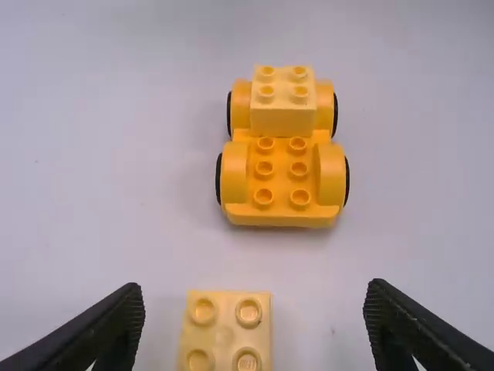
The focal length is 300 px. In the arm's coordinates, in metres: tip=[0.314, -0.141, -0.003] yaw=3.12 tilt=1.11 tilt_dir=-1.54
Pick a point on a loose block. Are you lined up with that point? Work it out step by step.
Loose block: pixel (225, 336)
Where the gripper would land if lowered straight down: (258, 310)
Error right in the image ≈ -0.011 m
Error up in the image ≈ -0.008 m
Image right, in the arm's axes = (cos(yaw), sin(yaw)) = (cos(3.12), sin(3.12)) = (-1.000, 0.022)
Image up, in the arm's axes = (-sin(yaw), cos(yaw)) = (-0.022, -1.000)
Move = error right × image right + error up × image up = -0.011 × (-1.000, 0.022) + (-0.008) × (-0.022, -1.000) = (0.011, 0.008) m
Goal = tip + move = (0.314, -0.141) + (0.011, 0.008) = (0.325, -0.133) m
Length of the move = √(0.011² + 0.008²) = 0.014 m
Lined up (within 0.02 m)? 0.014 < 0.02, so yes
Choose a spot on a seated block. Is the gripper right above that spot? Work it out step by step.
Seated block: pixel (283, 116)
Where the gripper would land if lowered straight down: (258, 310)
Error right in the image ≈ 0.014 m
Error up in the image ≈ 0.087 m
Image right, in the arm's axes = (cos(yaw), sin(yaw)) = (cos(3.12), sin(3.12)) = (-1.000, 0.022)
Image up, in the arm's axes = (-sin(yaw), cos(yaw)) = (-0.022, -1.000)
Move = error right × image right + error up × image up = 0.014 × (-1.000, 0.022) + 0.087 × (-0.022, -1.000) = (-0.016, -0.087) m
Goal = tip + move = (0.314, -0.141) + (-0.016, -0.087) = (0.298, -0.228) m
Length of the move = √((-0.016)² + (-0.087)²) = 0.088 m
Lined up (within 0.02 m)? 0.088 ≥ 0.02, so no
